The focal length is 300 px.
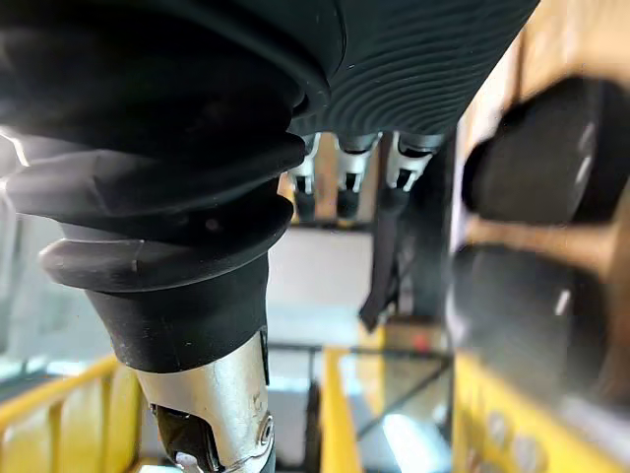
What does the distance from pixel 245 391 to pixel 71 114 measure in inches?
2.82

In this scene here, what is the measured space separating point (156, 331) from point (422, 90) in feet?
0.265

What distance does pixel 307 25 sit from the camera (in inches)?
1.81

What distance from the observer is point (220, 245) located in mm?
58

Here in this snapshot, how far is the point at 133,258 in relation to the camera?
0.053 meters

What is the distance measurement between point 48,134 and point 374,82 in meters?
0.061

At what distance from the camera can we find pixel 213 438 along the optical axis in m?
0.081

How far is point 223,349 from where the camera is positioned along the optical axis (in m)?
0.073

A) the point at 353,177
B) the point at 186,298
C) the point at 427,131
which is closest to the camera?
the point at 186,298

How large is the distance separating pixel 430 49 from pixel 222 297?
66 millimetres

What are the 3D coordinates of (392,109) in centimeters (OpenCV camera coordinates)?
(2.1, -3.5, 7.5)

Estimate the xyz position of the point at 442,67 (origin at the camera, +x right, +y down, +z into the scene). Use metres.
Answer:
(0.028, -0.038, 0.062)

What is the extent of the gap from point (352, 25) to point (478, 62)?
0.101ft

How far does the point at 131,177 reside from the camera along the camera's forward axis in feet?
0.149

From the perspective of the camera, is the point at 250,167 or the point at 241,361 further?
the point at 241,361

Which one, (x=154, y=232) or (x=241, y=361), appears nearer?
(x=154, y=232)

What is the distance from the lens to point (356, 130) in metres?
0.084

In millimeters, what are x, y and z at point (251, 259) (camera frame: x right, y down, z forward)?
(-12, 2, 62)

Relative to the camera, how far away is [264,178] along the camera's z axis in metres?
0.060

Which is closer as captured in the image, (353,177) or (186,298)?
(186,298)

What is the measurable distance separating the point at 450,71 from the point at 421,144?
4.3 cm

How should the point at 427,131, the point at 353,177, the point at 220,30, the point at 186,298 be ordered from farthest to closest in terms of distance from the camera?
1. the point at 353,177
2. the point at 427,131
3. the point at 186,298
4. the point at 220,30

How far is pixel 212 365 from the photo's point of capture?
0.073 metres
